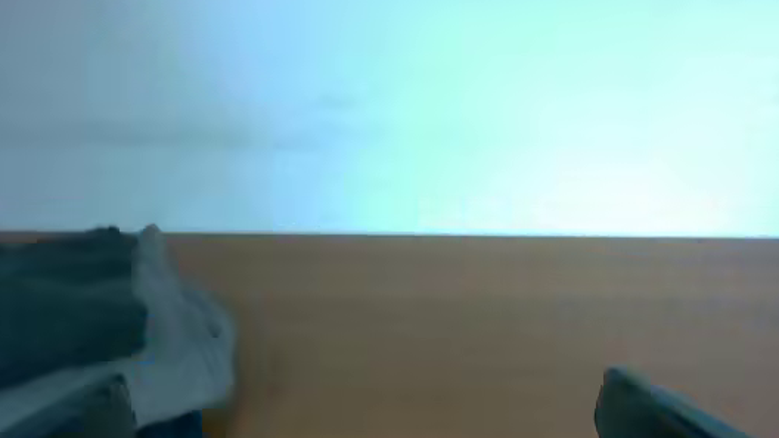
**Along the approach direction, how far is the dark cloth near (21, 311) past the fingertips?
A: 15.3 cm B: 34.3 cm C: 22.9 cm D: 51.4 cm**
A

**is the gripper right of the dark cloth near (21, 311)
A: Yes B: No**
A

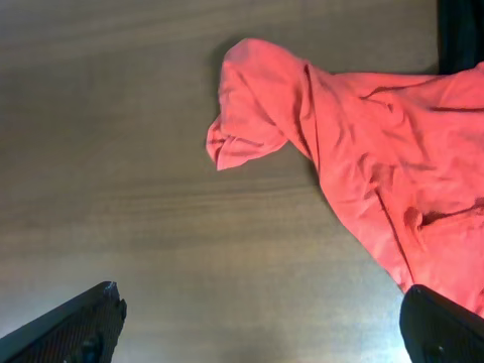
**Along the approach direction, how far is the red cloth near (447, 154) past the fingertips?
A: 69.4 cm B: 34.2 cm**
B

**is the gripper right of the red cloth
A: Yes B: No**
B

